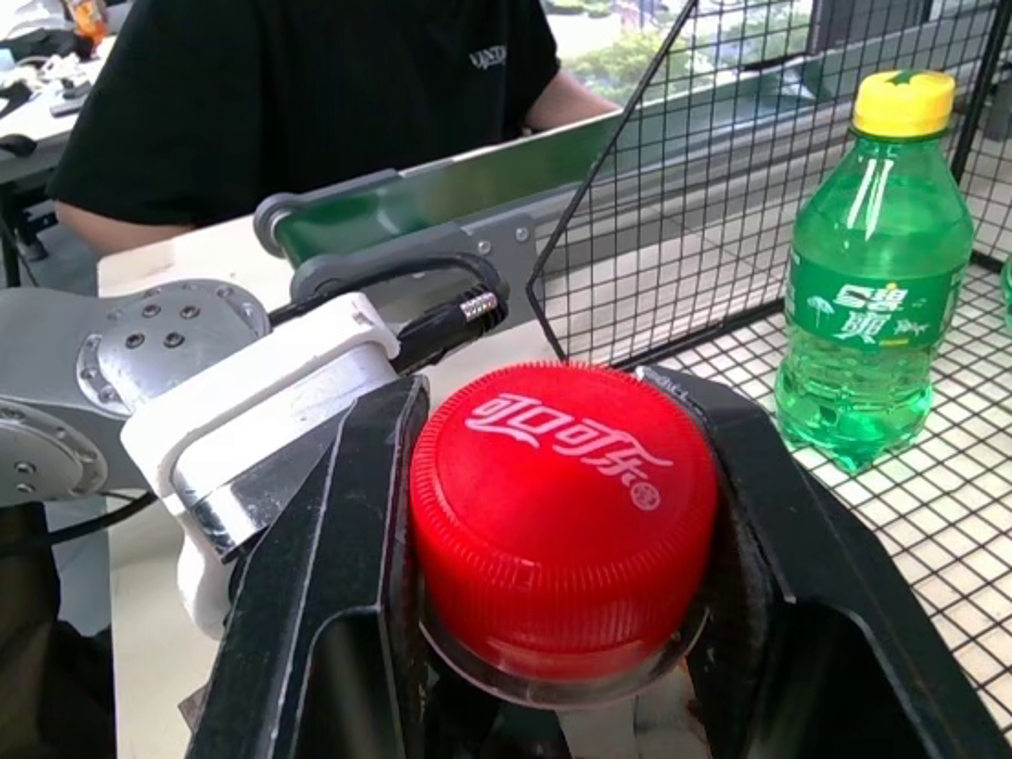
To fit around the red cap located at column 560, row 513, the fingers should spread 0.028 m.
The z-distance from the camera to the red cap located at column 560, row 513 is 0.066 m.
